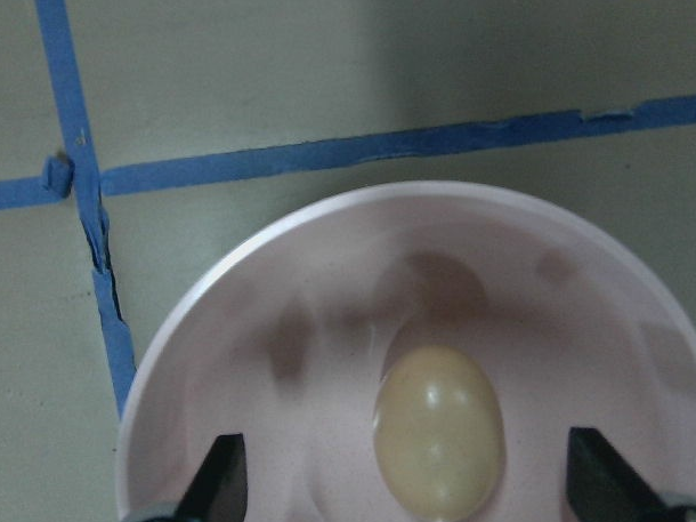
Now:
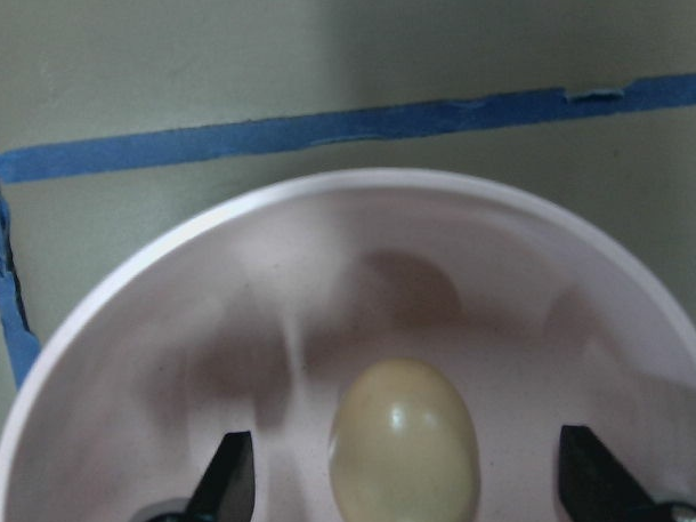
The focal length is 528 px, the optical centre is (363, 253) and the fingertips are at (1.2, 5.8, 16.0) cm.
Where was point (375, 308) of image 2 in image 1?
[415, 302]
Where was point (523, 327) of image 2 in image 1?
[545, 320]
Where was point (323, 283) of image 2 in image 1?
[370, 280]
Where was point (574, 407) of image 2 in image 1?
[592, 393]
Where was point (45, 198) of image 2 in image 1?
[137, 208]
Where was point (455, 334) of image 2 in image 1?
[485, 325]
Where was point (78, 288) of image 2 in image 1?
[163, 283]
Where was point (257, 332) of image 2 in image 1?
[314, 321]
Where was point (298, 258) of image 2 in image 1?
[348, 258]
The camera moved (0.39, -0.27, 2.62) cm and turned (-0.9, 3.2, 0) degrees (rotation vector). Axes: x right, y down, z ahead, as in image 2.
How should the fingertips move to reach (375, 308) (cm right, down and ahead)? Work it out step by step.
Match in image 1: (415, 302)
Lens distortion: small
With the camera's turn undone = (415, 302) rotated by (0.9, -3.2, 0) degrees = (385, 293)
Shift in y = 293 - 308 = -15 px
Pixels from centre = 293 - 253 = 40 px
Depth = (focal length × move down - pixels from centre × move ahead) / shift = (528 × (-0.27) - 40 × 2.62) / (-15) = (-142.56 - 104.8) / (-15) = -247.36 / (-15) = 16.5 cm
Right of the camera = (x - centre x) × depth / focal length = (375 - 363) × 16.5 / 528 = 0.4 cm
Down from the camera = (y - centre y) × depth / focal length = (308 - 253) × 16.5 / 528 = 1.7 cm
From the fingertips = (right, down, depth) - fingertips = (0.4, 1.7, 16.5) - (1.2, 5.8, 16.0) = (-0.8, -4.1, 0.5) cm
Between the fingers? no
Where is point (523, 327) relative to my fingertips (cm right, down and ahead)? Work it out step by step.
Match in image 1: (545, 320)
Lens distortion: small
With the camera's turn undone = (545, 320) rotated by (0.9, -3.2, 0) degrees = (512, 310)
Shift in y = 310 - 327 = -17 px
Pixels from centre = 310 - 253 = 57 px
Depth = (focal length × move down - pixels from centre × move ahead) / shift = (528 × (-0.27) - 57 × 2.62) / (-17) = (-142.56 - 149.34) / (-17) = -291.9 / (-17) = 17.2 cm
Right of the camera = (x - centre x) × depth / focal length = (523 - 363) × 17.2 / 528 = 5.2 cm
Down from the camera = (y - centre y) × depth / focal length = (327 - 253) × 17.2 / 528 = 2.4 cm
From the fingertips = (right, down, depth) - fingertips = (5.2, 2.4, 17.2) - (1.2, 5.8, 16.0) = (4.0, -3.4, 1.2) cm
Between the fingers? no
